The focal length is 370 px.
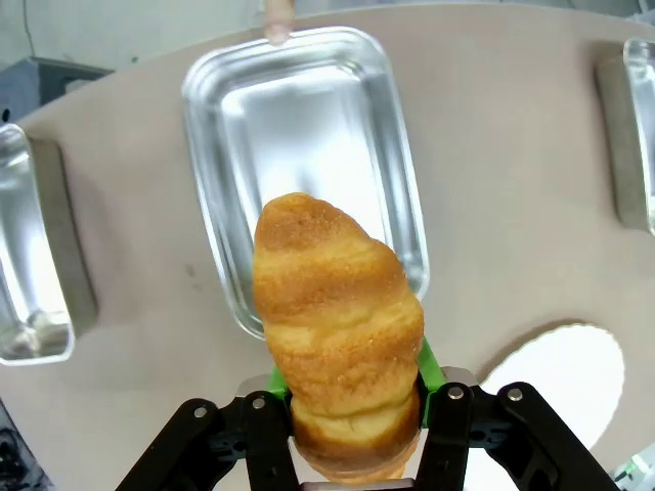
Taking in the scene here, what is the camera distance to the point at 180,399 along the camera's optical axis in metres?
0.298

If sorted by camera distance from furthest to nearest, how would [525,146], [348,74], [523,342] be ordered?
1. [523,342]
2. [525,146]
3. [348,74]

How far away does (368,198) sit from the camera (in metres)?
0.270

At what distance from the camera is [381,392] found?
0.334 ft

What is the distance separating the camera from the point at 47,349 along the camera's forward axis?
9.62 inches

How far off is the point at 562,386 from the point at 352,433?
0.320m

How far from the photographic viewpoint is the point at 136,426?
303mm

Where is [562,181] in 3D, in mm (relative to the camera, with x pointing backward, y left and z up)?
(-276, -205, 61)

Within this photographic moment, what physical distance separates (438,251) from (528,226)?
0.085 m

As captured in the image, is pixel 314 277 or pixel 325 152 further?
pixel 325 152

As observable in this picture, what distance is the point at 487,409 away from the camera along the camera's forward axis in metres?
0.098

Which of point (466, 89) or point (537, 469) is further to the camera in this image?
point (466, 89)

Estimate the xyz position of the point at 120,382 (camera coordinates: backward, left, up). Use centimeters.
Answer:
(-29.3, 19.3, -12.2)

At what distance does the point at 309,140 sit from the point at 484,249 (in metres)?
0.163

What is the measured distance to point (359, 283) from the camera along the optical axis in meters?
0.104

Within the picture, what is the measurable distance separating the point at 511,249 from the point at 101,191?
34.1cm

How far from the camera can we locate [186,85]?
198 millimetres

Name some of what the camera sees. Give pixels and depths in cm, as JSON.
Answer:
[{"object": "pan", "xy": [298, 134], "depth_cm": 25.9}]
